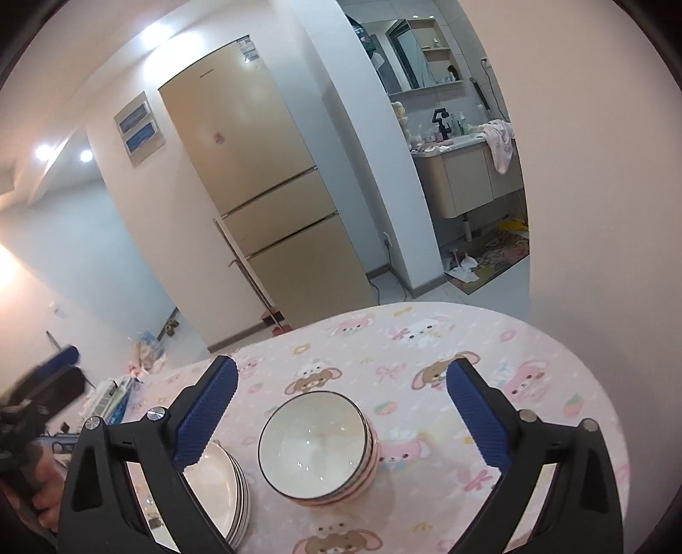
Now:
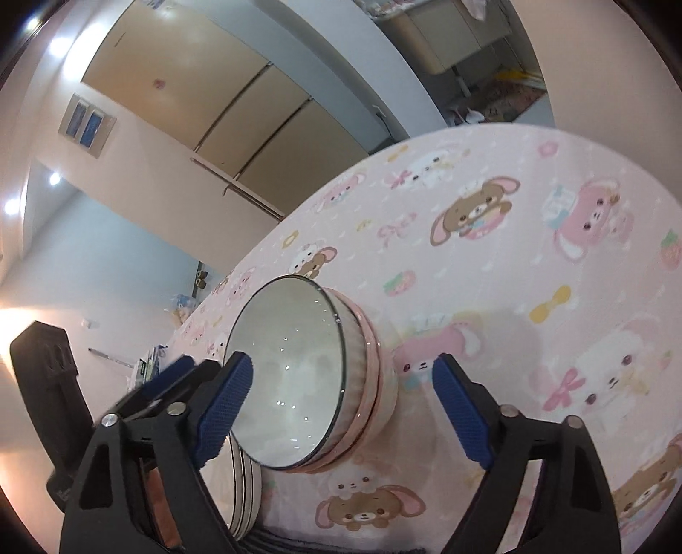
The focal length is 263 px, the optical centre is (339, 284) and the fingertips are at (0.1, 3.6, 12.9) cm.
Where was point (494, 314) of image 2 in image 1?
[442, 436]
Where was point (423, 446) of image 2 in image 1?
[385, 507]
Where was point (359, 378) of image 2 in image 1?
[368, 456]
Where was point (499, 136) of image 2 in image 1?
[479, 319]
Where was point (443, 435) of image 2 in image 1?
[399, 501]
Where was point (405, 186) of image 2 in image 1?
[403, 341]
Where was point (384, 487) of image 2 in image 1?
[354, 530]
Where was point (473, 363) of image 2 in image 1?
[424, 461]
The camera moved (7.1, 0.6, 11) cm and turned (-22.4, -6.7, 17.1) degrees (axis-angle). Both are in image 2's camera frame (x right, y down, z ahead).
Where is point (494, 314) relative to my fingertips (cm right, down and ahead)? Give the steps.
In image 1: (442, 436)
Lens distortion: too large to triangulate
Depth by eye ≈ 15.4 cm
Right of the camera ≈ 10.5 cm
Down from the camera ≈ 2.0 cm
From the fingertips = (right, down, depth) − fingertips = (10.5, 2.0, 15.4) − (0.1, 3.6, 12.9) = (10.4, -1.6, 2.5) cm
Would the fingertips close on that exact spot? no
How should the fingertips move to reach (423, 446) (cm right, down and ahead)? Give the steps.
In image 1: (385, 507)
Lens distortion: too large to triangulate
Depth by eye ≈ 14.5 cm
Right of the camera ≈ 5.6 cm
Down from the camera ≈ 10.8 cm
From the fingertips = (right, down, depth) − fingertips = (5.6, 10.8, 14.5) − (0.1, 3.6, 12.9) = (5.5, 7.2, 1.6) cm
Would the fingertips close on that exact spot? no
